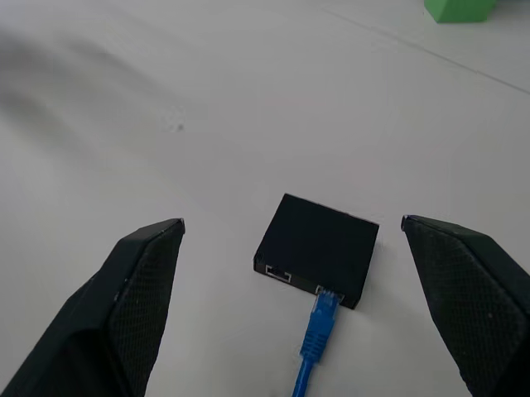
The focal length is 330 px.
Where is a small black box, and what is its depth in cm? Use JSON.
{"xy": [315, 247], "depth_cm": 16.5}
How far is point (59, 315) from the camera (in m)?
0.061
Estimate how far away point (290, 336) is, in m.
0.161
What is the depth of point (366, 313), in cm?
15.9
